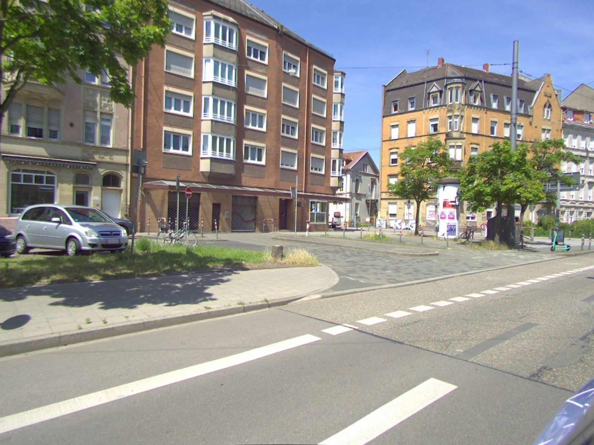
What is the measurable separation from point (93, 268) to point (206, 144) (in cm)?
1924

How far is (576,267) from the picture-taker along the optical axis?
1305 centimetres

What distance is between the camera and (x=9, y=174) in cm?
1984

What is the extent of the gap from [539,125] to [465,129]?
41.5ft

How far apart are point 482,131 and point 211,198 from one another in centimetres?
3559

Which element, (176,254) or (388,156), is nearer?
(176,254)

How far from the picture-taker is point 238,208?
32008 millimetres

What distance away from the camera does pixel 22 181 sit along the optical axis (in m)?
24.3

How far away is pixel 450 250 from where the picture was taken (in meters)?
18.7

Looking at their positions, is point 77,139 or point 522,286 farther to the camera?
point 77,139

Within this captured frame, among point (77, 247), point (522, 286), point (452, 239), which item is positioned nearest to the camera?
point (522, 286)

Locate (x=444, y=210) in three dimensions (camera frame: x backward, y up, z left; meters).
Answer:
(-24.80, 0.75, -9.78)

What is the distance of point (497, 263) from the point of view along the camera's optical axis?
1405cm

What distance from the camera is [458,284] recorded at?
898 centimetres

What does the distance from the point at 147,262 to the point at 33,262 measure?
2551 millimetres

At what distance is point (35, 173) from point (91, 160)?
616 centimetres

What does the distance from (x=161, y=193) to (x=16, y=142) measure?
8.47 metres

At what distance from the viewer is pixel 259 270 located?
9.53m

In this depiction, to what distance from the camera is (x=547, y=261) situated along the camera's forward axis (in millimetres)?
15256

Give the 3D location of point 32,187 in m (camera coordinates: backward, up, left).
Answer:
(-24.64, 2.31, 18.23)

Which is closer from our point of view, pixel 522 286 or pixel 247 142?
pixel 522 286

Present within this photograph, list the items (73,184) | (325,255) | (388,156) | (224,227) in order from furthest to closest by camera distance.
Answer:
(388,156), (224,227), (73,184), (325,255)

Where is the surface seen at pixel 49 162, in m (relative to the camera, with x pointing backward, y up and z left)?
(-20.56, 3.31, 14.21)
